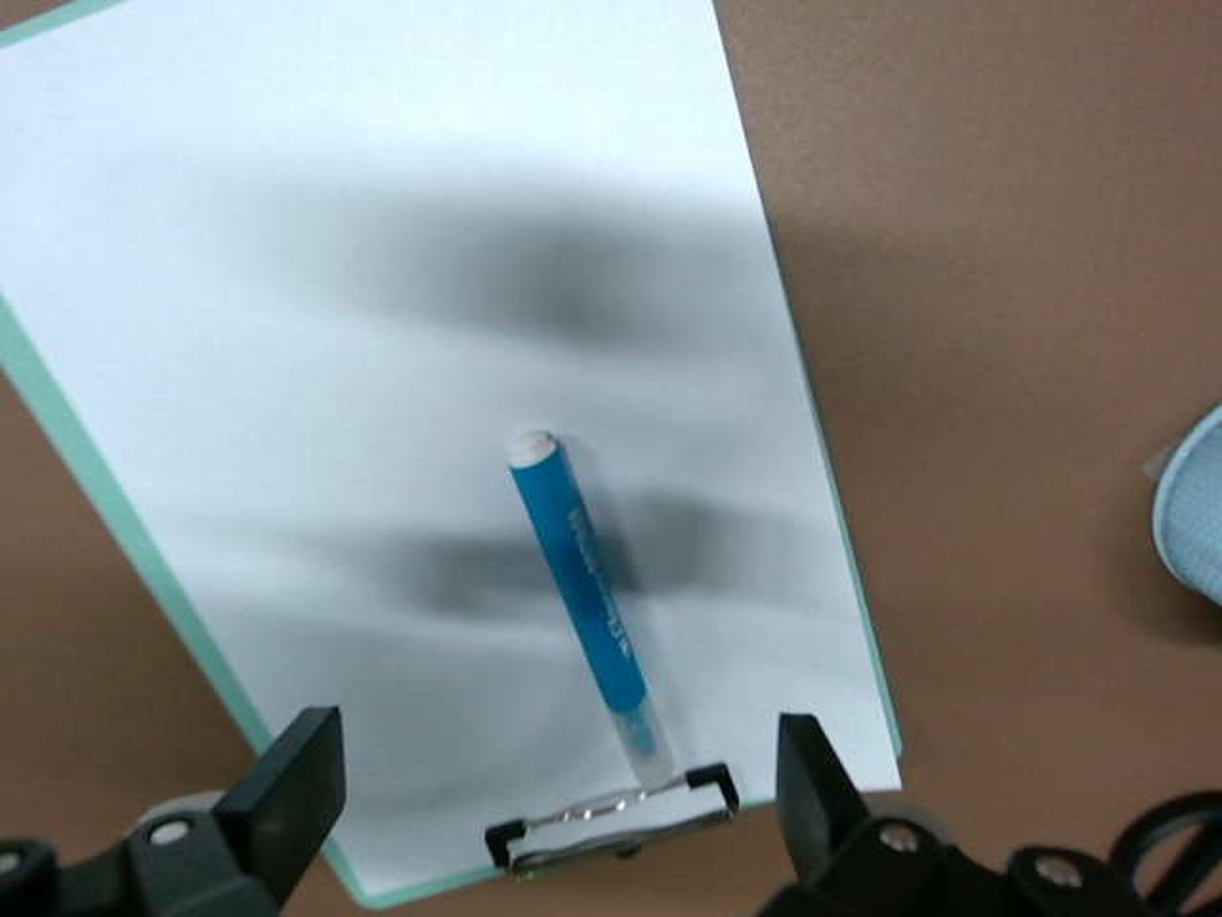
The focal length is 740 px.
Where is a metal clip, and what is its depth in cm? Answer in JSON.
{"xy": [611, 824], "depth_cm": 27.6}
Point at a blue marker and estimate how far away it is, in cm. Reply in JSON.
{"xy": [589, 600], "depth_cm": 23.0}
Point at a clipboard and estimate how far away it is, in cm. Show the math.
Position in the image: (382, 287)
Edges: (89, 497), (790, 317)
Apparent size = √((790 - 89)² + (497 - 317)²) = 724 px
Physical size ≈ 22.3 cm
Depth = focal length × physical size / apparent size = 740 × 22.3 / 724 = 22.8 cm
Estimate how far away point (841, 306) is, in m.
0.21
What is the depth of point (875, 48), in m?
0.19
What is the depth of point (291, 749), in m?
0.13
